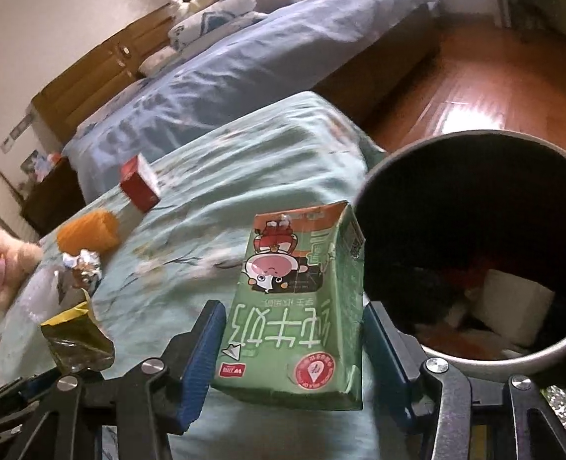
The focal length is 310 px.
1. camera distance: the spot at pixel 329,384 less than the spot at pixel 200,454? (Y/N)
Y.
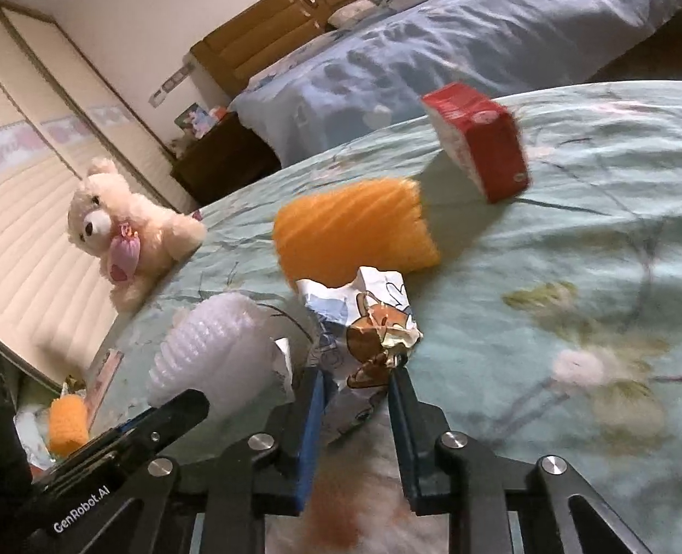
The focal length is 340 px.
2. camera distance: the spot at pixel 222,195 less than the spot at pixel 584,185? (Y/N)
N.
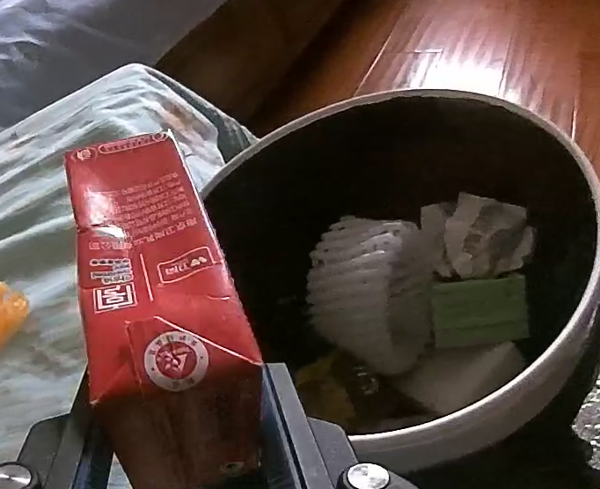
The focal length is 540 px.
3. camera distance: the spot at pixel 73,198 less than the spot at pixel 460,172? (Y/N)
Y.
